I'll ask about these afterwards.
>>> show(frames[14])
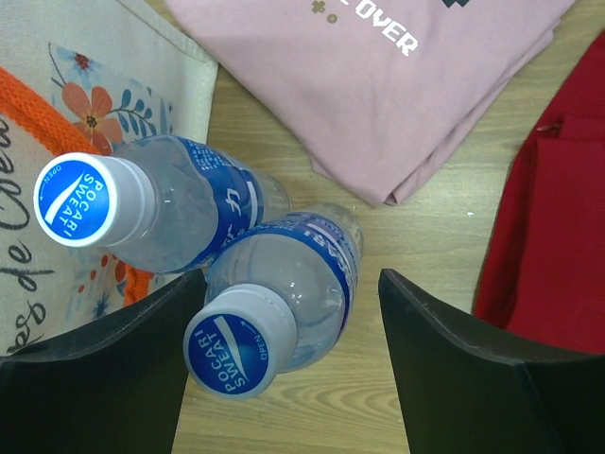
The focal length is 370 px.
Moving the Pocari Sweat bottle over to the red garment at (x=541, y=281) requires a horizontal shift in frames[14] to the right.
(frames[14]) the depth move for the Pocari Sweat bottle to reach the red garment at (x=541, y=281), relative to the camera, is farther
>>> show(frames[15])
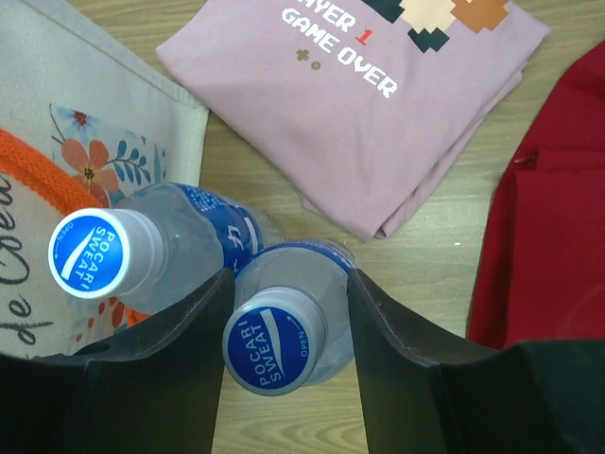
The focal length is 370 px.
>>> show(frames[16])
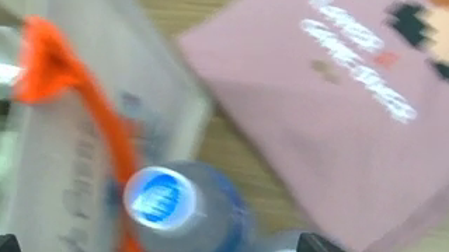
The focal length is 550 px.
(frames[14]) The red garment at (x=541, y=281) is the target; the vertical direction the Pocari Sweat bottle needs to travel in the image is down.
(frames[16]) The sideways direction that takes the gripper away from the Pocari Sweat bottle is left.
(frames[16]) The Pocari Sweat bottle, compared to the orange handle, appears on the right side in the image.
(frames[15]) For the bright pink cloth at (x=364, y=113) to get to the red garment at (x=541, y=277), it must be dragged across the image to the right.
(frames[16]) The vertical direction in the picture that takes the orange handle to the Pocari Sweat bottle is down.
